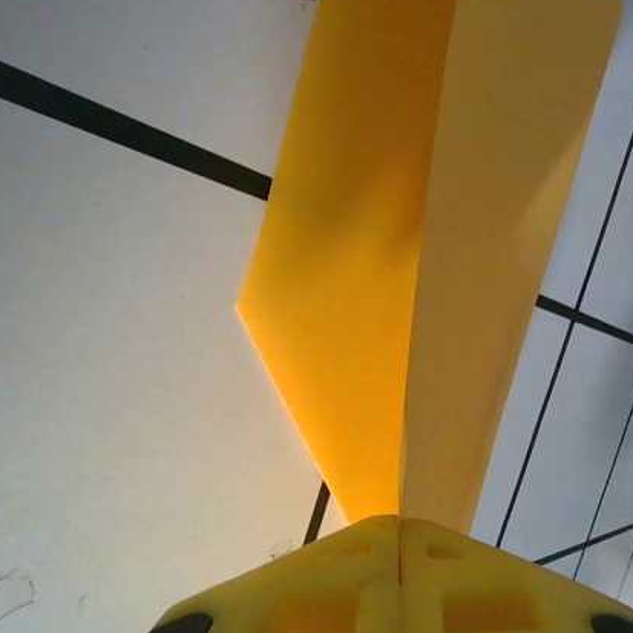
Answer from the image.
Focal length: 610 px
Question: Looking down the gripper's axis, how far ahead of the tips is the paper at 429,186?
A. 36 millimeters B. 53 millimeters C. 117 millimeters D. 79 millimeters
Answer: B.

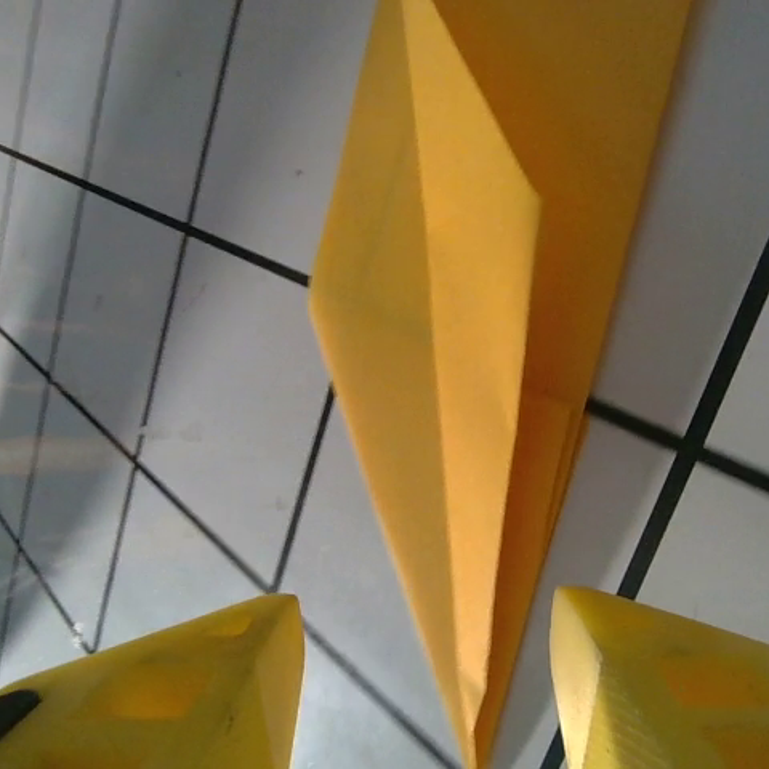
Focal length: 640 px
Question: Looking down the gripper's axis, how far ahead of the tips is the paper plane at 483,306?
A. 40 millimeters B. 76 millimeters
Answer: B.

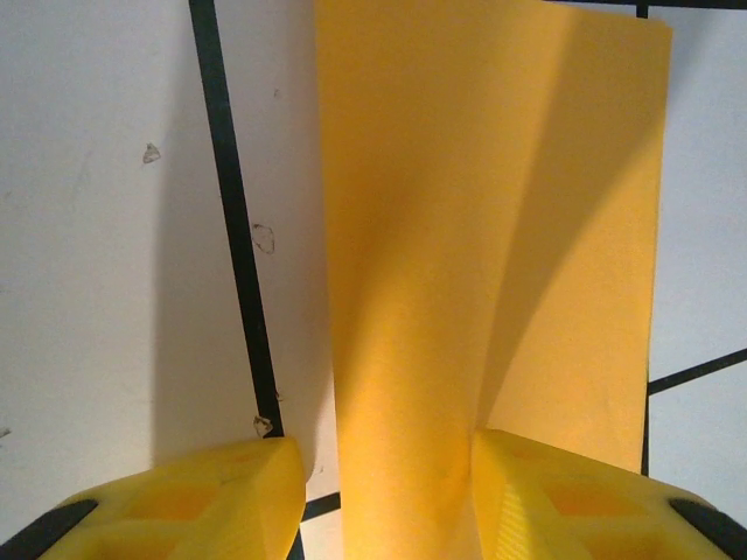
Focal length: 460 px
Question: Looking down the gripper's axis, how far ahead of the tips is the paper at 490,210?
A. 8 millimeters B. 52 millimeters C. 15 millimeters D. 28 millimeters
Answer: D.

